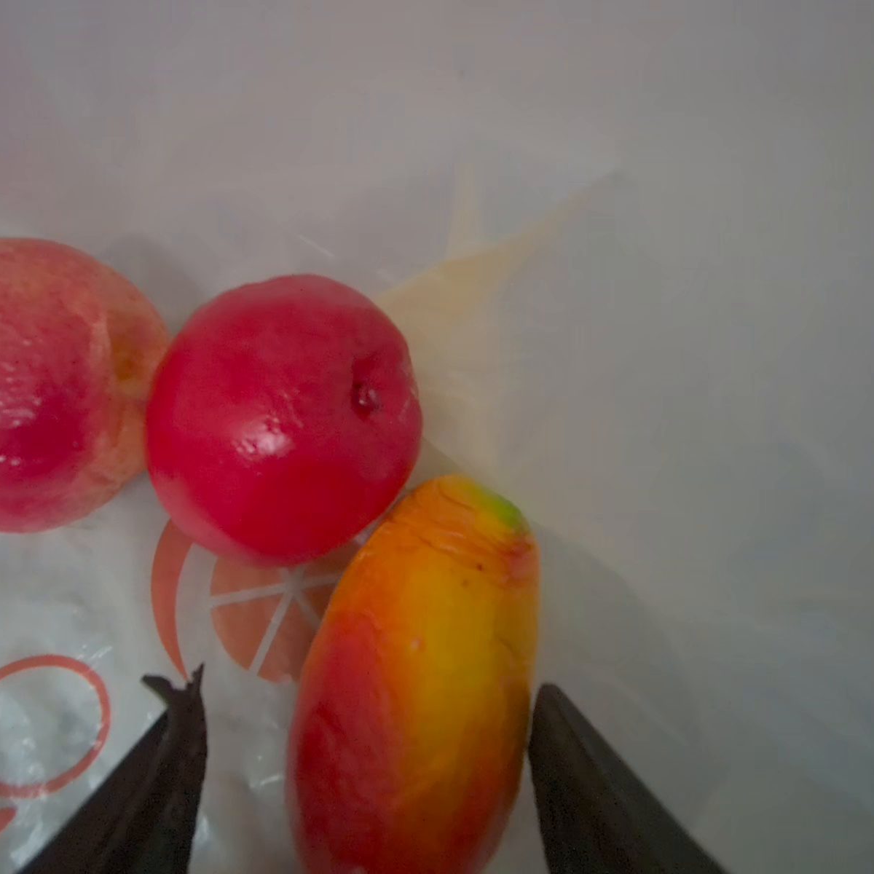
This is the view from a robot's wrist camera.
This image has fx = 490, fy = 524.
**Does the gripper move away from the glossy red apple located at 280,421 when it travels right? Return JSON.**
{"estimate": true}

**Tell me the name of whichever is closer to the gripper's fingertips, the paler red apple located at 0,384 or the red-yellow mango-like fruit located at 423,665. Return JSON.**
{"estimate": "red-yellow mango-like fruit"}

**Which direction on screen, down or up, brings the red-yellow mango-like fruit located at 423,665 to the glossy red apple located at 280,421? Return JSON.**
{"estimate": "up"}

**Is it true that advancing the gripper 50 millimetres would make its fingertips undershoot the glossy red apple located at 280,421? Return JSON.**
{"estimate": false}

